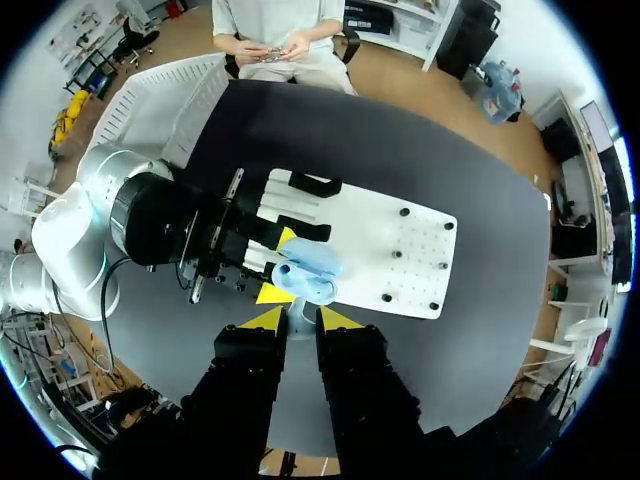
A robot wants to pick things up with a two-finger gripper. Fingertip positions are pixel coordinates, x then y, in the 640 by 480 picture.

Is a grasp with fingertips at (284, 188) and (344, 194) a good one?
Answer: Yes

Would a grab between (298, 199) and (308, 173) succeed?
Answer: Yes

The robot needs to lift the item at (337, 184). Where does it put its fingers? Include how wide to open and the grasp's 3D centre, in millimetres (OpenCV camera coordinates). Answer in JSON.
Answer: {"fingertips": [[310, 203], [318, 175]], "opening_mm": 42, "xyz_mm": [8, -60, 281]}

